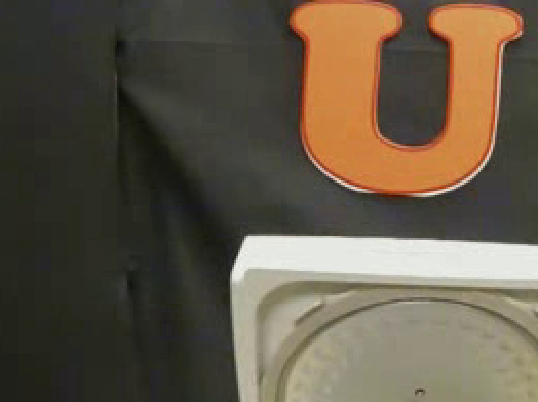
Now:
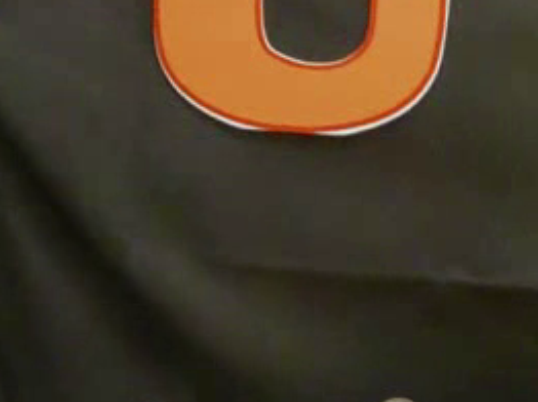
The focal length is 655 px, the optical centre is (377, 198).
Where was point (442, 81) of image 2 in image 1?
[494, 159]
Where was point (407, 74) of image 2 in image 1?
[470, 155]
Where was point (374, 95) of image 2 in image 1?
[448, 169]
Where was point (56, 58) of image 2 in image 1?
[228, 133]
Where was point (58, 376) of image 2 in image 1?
[191, 376]
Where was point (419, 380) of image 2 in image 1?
hidden
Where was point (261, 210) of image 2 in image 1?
hidden
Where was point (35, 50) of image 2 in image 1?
[213, 126]
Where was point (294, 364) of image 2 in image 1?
hidden
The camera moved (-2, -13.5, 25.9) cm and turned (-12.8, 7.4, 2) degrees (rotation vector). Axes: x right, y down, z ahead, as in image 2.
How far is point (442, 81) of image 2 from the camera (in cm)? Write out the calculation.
Match in image 1: (494, 159)
Lens distortion: too large to triangulate
Depth by eye ≈ 56.6 cm
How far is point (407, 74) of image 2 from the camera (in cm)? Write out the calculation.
Match in image 1: (470, 155)
Lens distortion: too large to triangulate
Depth by eye ≈ 56.7 cm
